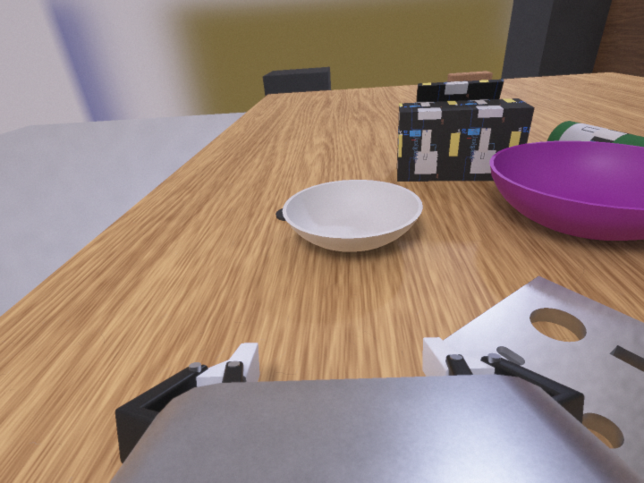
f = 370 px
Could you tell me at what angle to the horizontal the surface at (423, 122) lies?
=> about 90 deg
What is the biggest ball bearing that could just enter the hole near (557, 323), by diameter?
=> about 1.0 inches
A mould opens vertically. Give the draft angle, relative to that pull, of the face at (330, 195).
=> about 36 deg
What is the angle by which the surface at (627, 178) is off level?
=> about 49 deg
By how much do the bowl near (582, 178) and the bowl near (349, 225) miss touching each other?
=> about 2.5 inches
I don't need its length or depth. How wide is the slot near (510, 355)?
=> about 0.3 inches
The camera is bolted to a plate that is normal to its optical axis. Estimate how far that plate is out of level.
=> about 60 deg
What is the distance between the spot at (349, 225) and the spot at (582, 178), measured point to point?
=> about 9.1 inches
